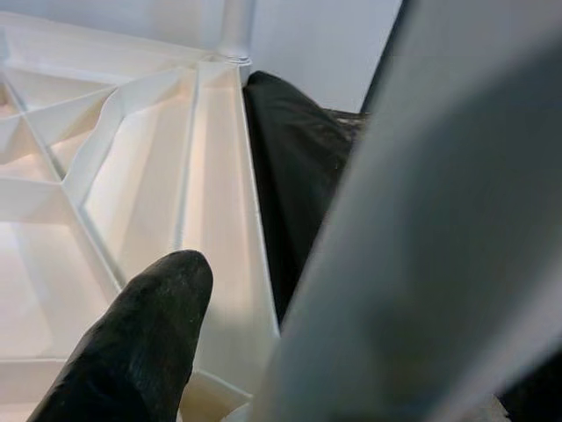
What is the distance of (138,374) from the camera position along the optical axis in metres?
0.06

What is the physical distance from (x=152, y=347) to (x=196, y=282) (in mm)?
25

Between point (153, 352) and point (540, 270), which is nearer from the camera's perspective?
point (153, 352)

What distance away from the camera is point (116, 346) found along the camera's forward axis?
0.202 feet

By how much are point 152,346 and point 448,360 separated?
0.250 feet

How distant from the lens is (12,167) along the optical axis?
22.6 centimetres

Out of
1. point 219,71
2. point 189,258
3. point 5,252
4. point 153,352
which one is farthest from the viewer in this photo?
point 219,71

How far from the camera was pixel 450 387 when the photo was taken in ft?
0.32

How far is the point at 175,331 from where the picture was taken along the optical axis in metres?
0.07

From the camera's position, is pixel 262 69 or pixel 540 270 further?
pixel 262 69

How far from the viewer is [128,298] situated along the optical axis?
74 mm

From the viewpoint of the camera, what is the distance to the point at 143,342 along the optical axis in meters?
0.07

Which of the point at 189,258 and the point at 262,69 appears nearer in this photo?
the point at 189,258

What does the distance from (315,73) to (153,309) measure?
1.602ft

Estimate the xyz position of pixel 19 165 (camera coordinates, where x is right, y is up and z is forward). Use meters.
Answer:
(-0.169, 0.026, 0.229)

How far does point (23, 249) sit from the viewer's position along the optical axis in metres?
0.20

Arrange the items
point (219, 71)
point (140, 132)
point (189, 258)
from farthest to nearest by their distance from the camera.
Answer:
point (219, 71) → point (140, 132) → point (189, 258)

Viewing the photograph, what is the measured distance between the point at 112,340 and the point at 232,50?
0.46m

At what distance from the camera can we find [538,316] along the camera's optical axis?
9.0 cm

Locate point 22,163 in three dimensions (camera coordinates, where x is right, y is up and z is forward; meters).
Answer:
(-0.169, 0.027, 0.231)

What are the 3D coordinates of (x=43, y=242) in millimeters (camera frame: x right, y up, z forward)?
(-134, -21, 199)

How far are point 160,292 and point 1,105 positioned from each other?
0.29m

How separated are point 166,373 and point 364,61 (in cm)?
52.0
